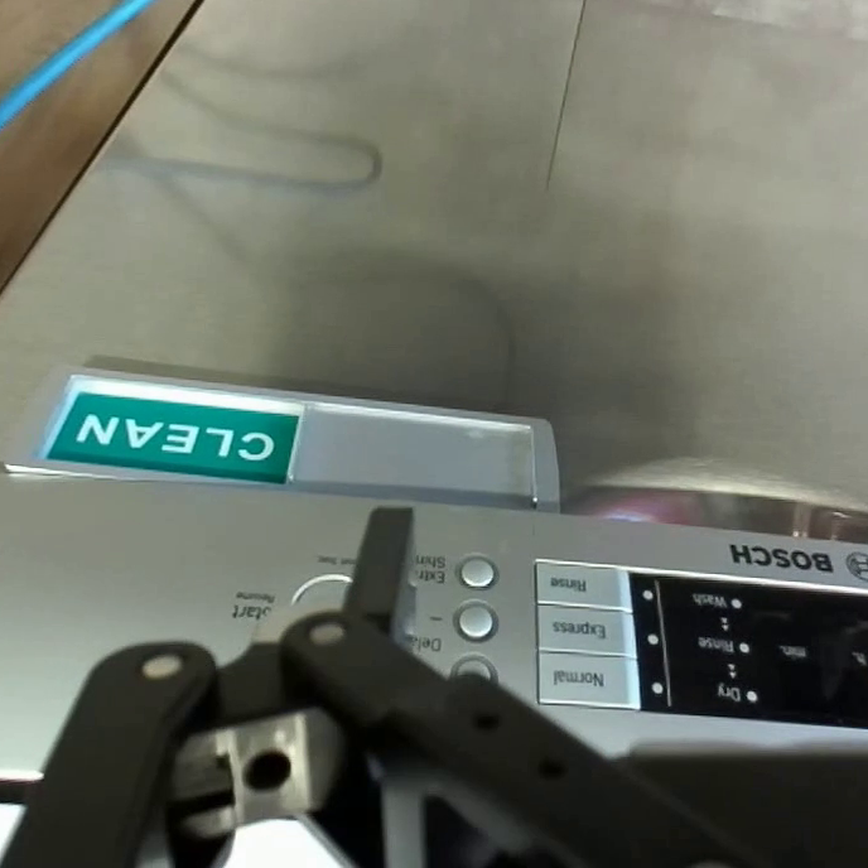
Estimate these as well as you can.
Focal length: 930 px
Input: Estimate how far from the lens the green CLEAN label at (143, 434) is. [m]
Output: Maybe 0.306 m.
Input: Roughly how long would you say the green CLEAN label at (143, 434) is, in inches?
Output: About 2.9 in.
